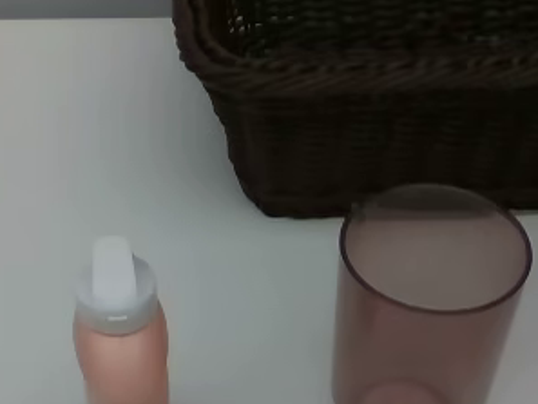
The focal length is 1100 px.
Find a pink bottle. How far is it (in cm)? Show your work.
Pixel: (120, 325)
Opposite edges: (86, 380), (167, 376)
Size in the image = √((167 - 86)² + (380 - 376)²) = 81 px
True size ≈ 2.9 cm
Depth = focal length × true size / size in the image = 1100 × 2.9 / 81 = 39.4 cm
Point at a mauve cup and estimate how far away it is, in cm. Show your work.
Pixel: (435, 259)
Opposite edges: (338, 314), (510, 324)
Size in the image = √((510 - 338)² + (324 - 314)²) = 172 px
True size ≈ 6.3 cm
Depth = focal length × true size / size in the image = 1100 × 6.3 / 172 = 40.3 cm
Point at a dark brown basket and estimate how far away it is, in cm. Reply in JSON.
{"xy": [522, 60], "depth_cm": 46.7}
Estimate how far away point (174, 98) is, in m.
0.621
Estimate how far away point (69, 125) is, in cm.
60.5
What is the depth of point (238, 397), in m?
0.481
